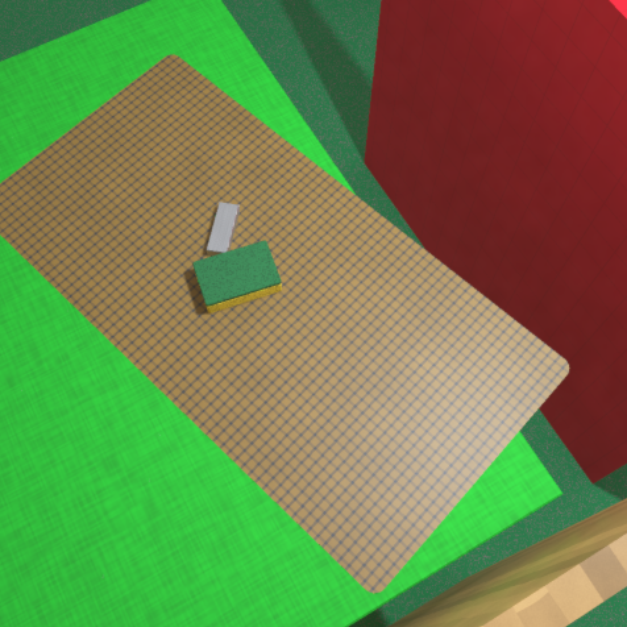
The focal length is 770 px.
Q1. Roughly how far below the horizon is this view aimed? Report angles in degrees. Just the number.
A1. 66

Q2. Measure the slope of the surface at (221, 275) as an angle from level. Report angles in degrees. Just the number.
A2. 0

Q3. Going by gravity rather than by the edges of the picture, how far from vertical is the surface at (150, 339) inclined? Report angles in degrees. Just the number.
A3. 90

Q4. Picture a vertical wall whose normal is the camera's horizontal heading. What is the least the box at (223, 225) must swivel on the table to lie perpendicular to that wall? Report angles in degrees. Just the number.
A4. 10

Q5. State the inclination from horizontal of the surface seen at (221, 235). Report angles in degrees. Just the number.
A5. 0

